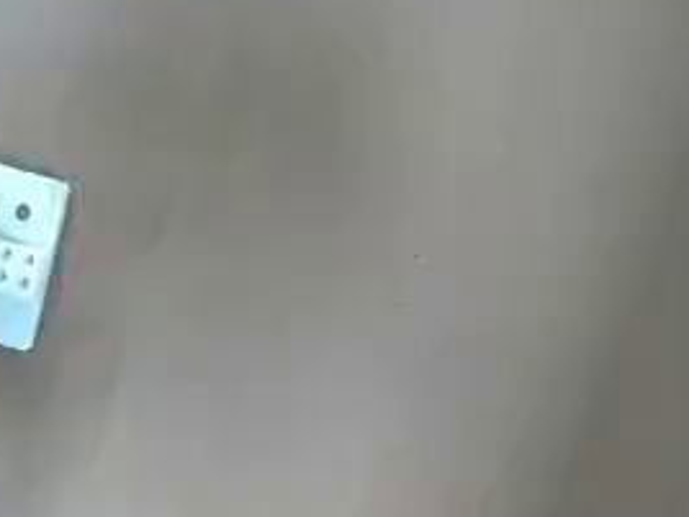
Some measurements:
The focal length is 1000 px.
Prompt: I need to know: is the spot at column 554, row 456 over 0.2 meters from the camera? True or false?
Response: True.

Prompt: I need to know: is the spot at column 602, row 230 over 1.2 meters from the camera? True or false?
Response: False.

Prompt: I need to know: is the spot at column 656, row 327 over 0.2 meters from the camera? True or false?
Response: True.

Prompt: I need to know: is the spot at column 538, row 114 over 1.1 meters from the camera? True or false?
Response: False.

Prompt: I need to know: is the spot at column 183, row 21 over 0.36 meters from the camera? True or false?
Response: True.

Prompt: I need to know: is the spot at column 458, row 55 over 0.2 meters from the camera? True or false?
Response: True.

